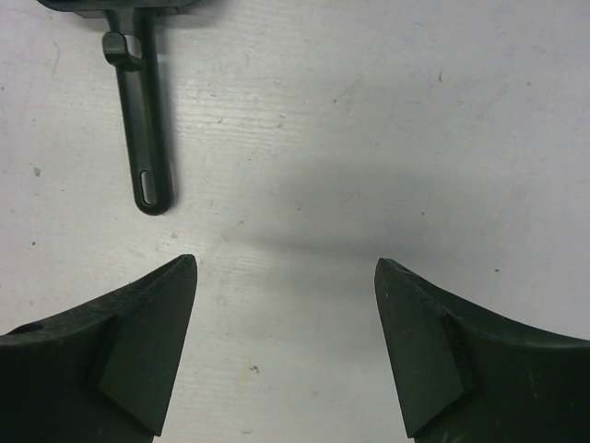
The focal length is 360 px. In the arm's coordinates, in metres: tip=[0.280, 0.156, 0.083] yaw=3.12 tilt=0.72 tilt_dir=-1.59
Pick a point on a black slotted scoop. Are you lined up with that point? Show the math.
Black slotted scoop: at (130, 41)
Going straight down, the gripper lands at: (287, 230)
Gap right in the image ≈ -0.085 m
Gap up in the image ≈ 0.107 m
Image right, in the arm's axes = (cos(yaw), sin(yaw)) = (cos(3.12), sin(3.12)) = (-1.000, 0.022)
Image up, in the arm's axes = (-sin(yaw), cos(yaw)) = (-0.022, -1.000)
Move = gap right × image right + gap up × image up = -0.085 × (-1.000, 0.022) + 0.107 × (-0.022, -1.000) = (0.083, -0.109) m
Target = tip + move = (0.280, 0.156) + (0.083, -0.109) = (0.363, 0.047) m
Length of the move = √(0.083² + (-0.109)²) = 0.137 m
Lined up (within 0.02 m)? 0.137 ≥ 0.02, so no
